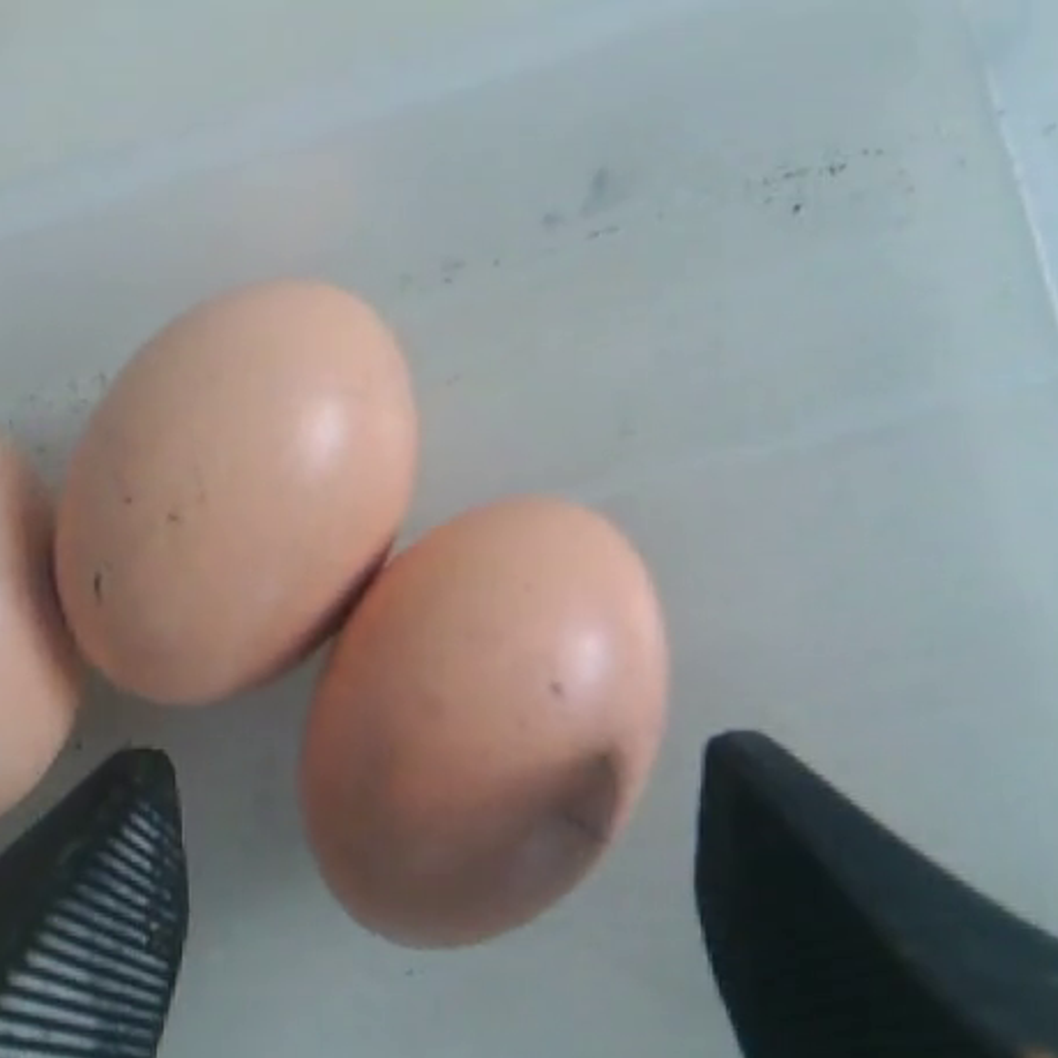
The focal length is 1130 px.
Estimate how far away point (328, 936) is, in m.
0.176
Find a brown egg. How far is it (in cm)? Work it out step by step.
Location: (245, 462)
Endpoints: (108, 675), (363, 302)
Size in the image = sqrt((363 - 108)**2 + (675 - 302)**2) = 452 px
Actual size ~ 5.6 cm
Distance from the camera = focal length * actual size / size in the image = 1130 * 5.6 / 452 = 14.0 cm
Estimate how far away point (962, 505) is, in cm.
16.7
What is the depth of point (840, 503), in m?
0.169
